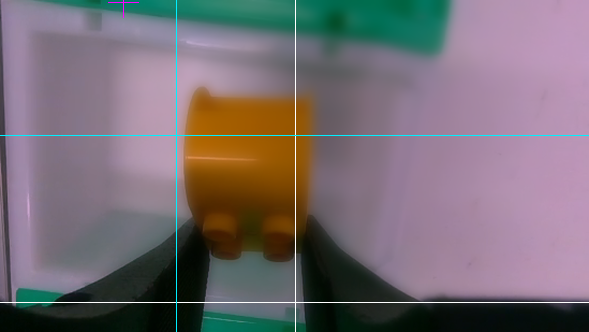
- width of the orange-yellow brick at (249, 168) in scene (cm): 3
